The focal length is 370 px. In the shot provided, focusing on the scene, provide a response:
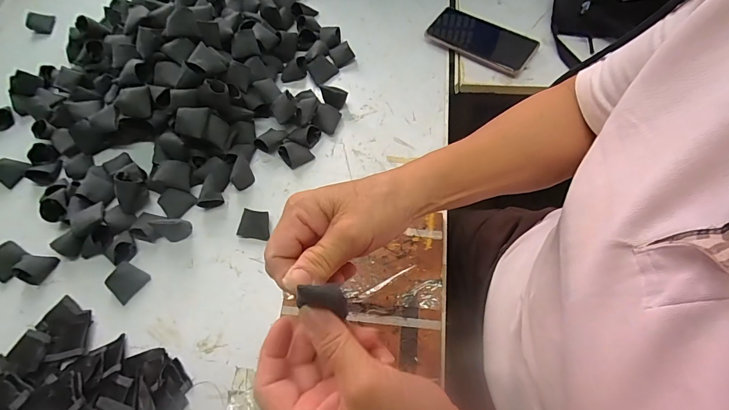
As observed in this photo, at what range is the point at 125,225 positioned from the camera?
1.614 feet

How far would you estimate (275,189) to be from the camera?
509 mm

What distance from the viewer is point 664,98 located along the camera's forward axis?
211 mm

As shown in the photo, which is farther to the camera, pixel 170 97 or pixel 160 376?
pixel 170 97

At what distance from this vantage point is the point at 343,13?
0.65m

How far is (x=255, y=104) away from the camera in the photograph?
533 mm

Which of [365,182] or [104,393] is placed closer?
[365,182]

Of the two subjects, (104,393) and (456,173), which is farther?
(104,393)

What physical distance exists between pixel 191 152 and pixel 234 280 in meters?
0.19

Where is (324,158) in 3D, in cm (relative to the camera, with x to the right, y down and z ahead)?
(-5.6, -6.5, 52.5)

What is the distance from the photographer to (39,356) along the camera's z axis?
41.6 centimetres

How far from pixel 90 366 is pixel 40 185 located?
298 mm

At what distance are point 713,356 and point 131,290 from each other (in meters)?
0.52

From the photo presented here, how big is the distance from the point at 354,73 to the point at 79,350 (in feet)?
1.66

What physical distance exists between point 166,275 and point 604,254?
0.46 metres

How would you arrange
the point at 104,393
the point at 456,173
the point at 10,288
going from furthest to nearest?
the point at 10,288
the point at 104,393
the point at 456,173

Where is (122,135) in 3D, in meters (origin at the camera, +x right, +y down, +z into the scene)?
(-0.347, -0.100, 0.538)

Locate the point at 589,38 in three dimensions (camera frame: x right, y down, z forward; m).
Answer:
(0.344, -0.255, 0.573)

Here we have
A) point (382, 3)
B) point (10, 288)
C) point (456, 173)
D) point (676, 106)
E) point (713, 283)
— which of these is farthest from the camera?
point (382, 3)

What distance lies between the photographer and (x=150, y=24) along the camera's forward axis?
54.7 cm

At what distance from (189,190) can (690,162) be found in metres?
0.51

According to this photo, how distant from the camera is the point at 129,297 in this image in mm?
455

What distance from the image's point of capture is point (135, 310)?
44.9cm
